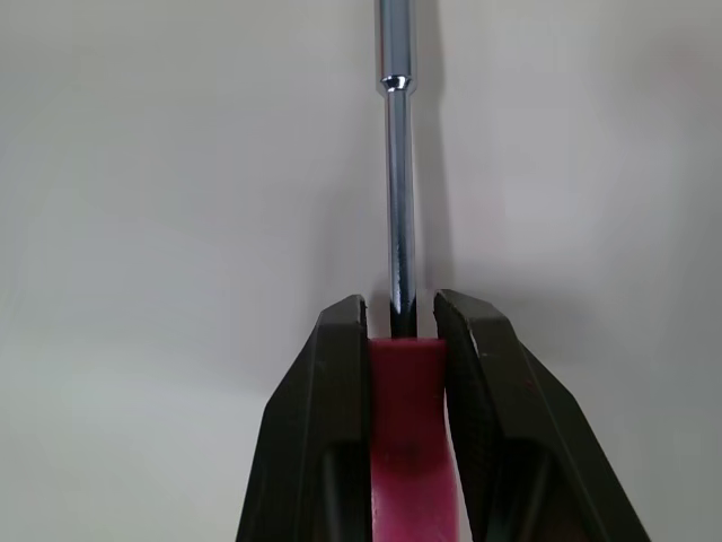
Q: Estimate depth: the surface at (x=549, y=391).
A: Approximately 6.6 cm
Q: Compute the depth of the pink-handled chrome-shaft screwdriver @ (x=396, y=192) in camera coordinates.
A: Approximately 9.7 cm
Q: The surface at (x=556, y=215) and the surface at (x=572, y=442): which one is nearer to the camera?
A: The surface at (x=572, y=442)
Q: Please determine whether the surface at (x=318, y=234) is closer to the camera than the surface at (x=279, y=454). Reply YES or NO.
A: NO
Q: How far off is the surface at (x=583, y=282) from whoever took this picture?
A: Approximately 9.5 cm
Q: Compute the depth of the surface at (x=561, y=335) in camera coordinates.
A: Approximately 9.4 cm
